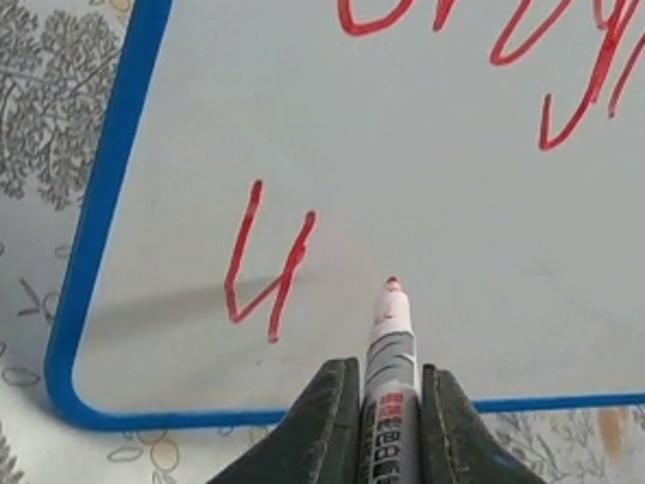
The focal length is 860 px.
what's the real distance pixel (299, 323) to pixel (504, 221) 2.5 inches.
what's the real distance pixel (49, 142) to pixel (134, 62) 2.8 inches.
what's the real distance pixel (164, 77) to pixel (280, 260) 2.2 inches.
